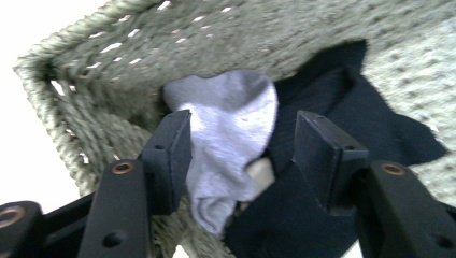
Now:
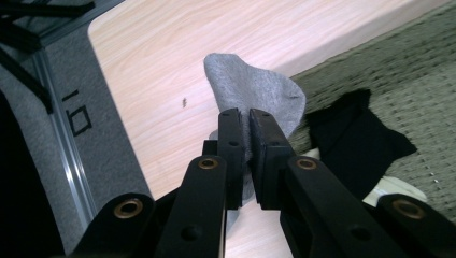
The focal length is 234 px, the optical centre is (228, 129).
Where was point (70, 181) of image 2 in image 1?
out of view
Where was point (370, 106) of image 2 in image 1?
[364, 73]
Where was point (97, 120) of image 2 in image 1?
hidden
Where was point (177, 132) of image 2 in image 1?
[25, 130]
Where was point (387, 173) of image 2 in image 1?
hidden
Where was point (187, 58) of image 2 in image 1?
out of view
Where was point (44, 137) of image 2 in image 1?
out of view
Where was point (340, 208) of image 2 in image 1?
on the gripper
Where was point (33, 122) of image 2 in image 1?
out of view
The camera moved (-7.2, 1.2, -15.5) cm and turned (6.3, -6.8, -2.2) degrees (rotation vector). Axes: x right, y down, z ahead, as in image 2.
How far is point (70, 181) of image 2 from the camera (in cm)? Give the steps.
In image 1: out of view, so can't triangulate
Depth ≈ 111.9 cm
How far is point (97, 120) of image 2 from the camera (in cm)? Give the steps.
In image 1: hidden, so can't triangulate
Depth ≈ 112.8 cm
